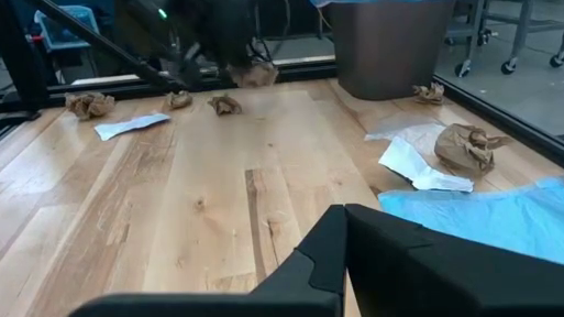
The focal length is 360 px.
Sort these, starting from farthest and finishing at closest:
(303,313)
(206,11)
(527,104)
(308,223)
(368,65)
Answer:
1. (527,104)
2. (368,65)
3. (206,11)
4. (308,223)
5. (303,313)

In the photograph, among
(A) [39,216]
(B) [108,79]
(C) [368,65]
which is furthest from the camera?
(B) [108,79]

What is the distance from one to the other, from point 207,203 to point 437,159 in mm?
280

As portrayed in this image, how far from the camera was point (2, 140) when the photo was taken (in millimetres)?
582

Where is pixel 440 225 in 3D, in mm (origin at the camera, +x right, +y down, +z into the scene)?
(148, 62, 321)

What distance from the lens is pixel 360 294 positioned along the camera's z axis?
78 millimetres

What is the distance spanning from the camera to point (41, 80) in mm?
685

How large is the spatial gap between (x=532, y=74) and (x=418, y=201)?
3.537 metres

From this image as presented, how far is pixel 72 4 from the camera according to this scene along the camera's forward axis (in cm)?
232.0

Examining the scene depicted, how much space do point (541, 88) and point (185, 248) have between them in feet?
10.939

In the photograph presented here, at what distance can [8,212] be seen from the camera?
1.333ft

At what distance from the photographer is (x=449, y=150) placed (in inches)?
16.17

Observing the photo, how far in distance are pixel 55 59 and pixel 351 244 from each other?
3.052 metres

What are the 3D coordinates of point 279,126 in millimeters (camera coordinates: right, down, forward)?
(-2, -50, 550)

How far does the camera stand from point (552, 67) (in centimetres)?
319.5

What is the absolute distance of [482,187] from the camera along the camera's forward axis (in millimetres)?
370

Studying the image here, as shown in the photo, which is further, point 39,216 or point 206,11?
point 206,11

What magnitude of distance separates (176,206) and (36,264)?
0.420 ft

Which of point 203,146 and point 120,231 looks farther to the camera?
point 203,146

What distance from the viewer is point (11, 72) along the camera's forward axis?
0.656 m

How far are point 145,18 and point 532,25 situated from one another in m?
3.690

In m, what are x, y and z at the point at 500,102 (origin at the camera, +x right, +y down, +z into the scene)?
(1.632, -0.414, 2.522)

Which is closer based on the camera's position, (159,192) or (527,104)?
(159,192)
